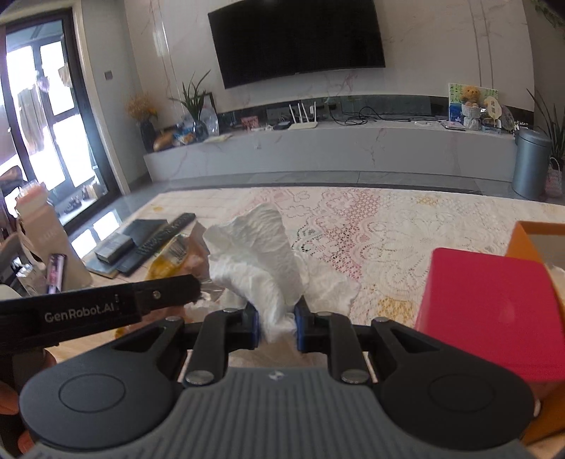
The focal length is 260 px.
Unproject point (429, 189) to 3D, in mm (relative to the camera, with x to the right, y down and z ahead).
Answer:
(850, -274, 1317)

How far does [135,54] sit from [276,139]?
1832 millimetres

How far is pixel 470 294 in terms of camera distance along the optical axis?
14.7 centimetres

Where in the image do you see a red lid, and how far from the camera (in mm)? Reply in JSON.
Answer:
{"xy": [494, 314], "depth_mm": 127}

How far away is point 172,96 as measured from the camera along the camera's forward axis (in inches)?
79.39

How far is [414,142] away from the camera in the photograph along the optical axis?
54.22 inches

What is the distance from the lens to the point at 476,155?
1236 mm

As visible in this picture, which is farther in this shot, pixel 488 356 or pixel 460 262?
pixel 460 262

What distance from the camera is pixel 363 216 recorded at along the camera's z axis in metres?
0.46

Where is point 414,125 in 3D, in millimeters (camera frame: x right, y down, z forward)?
(830, -694, 1383)

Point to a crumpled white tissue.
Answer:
(261,254)

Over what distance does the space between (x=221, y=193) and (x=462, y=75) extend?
1702 mm

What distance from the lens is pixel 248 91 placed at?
1.81 m

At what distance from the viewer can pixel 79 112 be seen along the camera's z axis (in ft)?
5.98

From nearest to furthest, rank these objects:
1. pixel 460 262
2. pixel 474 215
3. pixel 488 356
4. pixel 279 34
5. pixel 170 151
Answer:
pixel 488 356 → pixel 460 262 → pixel 474 215 → pixel 279 34 → pixel 170 151

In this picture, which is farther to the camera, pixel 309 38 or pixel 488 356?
pixel 309 38

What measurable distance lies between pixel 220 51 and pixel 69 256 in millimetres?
1839

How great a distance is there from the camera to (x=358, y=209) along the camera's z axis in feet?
1.59

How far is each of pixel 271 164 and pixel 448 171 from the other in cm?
121.4
